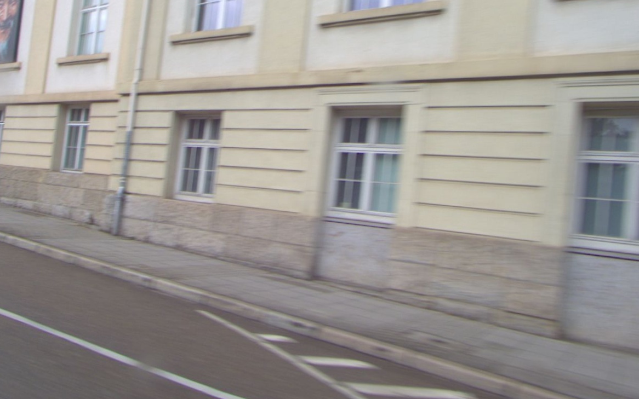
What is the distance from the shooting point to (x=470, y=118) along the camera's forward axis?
29.1 ft

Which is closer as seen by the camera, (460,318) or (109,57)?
(460,318)

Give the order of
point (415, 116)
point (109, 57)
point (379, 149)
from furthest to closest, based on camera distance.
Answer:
point (109, 57)
point (379, 149)
point (415, 116)

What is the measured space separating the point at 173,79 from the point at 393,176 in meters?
5.80

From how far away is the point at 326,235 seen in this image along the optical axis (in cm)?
1024

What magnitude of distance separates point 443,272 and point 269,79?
4.92 meters

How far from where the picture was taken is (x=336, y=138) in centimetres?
1043

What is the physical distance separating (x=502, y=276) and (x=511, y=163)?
1.64m

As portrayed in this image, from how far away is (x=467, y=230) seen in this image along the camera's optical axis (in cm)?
880

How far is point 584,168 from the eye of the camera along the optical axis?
848 cm

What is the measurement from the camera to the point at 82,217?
46.8 ft

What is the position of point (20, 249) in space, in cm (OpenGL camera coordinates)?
(-565, -91, -965)

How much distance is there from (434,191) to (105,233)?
8.09m

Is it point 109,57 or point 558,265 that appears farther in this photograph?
point 109,57

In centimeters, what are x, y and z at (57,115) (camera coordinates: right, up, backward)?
(-783, 243, -1537)

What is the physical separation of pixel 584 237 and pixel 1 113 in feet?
60.0

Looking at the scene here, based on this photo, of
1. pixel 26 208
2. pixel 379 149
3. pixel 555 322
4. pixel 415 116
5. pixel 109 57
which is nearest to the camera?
pixel 555 322

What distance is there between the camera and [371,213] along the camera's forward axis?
10057 mm

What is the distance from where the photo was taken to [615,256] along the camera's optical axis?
26.4ft

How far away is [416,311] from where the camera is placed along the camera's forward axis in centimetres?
873

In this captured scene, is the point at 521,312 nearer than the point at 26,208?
Yes

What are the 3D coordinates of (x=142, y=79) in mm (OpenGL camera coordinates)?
(-4346, 2835, -12809)

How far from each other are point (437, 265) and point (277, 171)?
11.6ft
